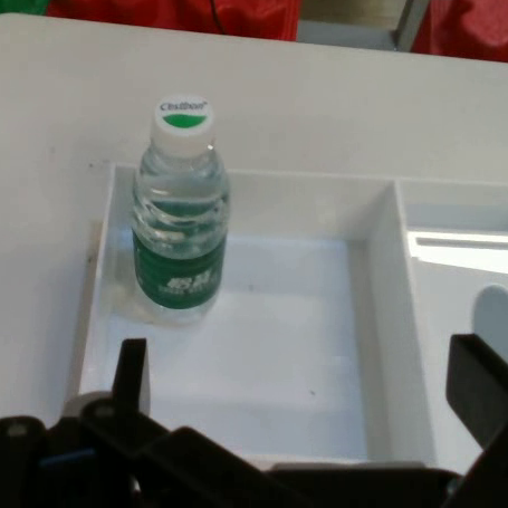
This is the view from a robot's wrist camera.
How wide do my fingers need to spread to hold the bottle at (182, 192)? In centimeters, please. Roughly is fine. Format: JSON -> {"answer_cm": 6}
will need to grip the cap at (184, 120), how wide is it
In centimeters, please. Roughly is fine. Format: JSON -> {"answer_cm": 3}
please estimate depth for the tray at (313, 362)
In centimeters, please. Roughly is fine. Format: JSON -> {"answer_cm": 47}
